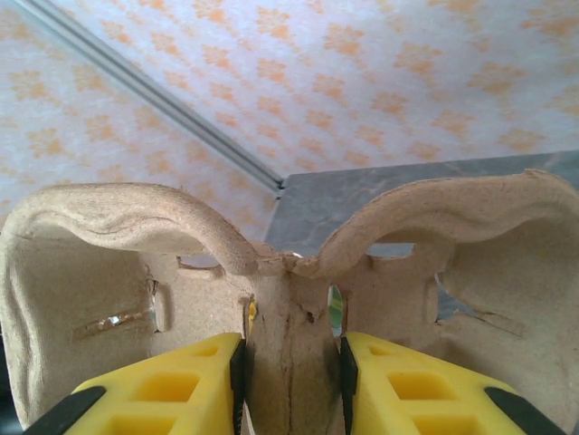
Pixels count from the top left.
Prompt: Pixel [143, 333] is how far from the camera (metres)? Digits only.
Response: 0.140

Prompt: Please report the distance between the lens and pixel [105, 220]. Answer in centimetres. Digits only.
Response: 8.6

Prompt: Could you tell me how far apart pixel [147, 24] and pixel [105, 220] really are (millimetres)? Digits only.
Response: 581

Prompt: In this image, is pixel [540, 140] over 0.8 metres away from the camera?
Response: No

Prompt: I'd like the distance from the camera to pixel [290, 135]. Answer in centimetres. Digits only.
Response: 71.6

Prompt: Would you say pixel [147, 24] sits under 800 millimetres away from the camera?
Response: Yes

